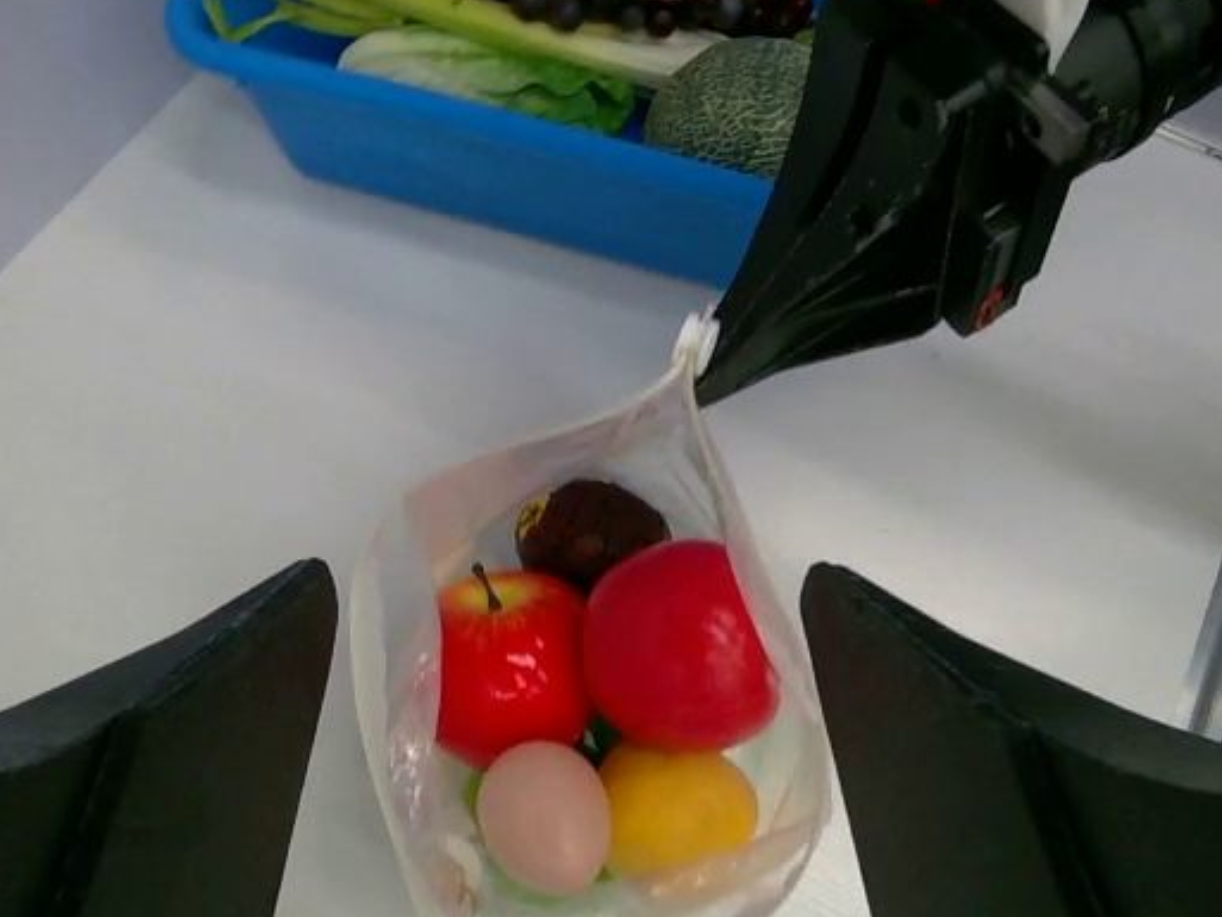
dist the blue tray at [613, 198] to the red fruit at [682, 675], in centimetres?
My estimate is 27.2 cm.
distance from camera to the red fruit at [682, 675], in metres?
I'd say 0.331 m.
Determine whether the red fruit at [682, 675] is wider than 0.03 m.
Yes
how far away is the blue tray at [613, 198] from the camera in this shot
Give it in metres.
Looks like 0.493 m.
